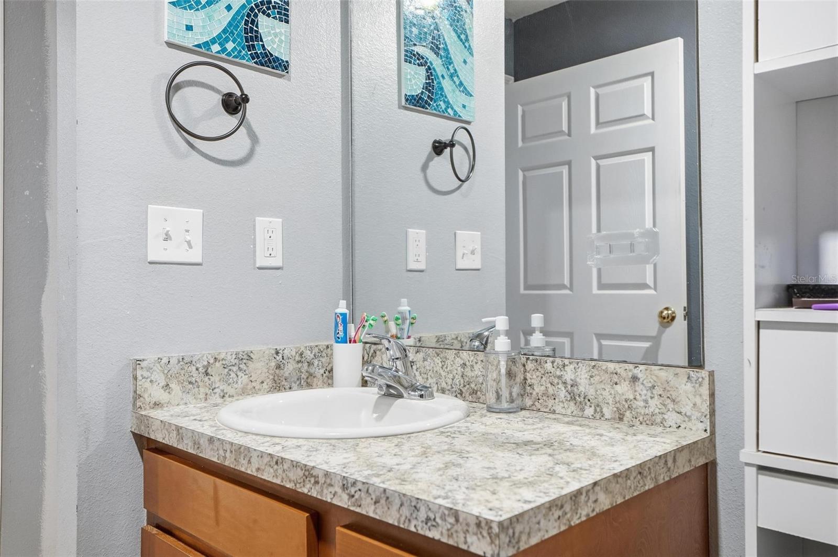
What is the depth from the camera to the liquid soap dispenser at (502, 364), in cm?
125.4
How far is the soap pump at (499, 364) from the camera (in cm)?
125.4
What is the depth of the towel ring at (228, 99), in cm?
136.5
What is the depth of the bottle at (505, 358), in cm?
125.4
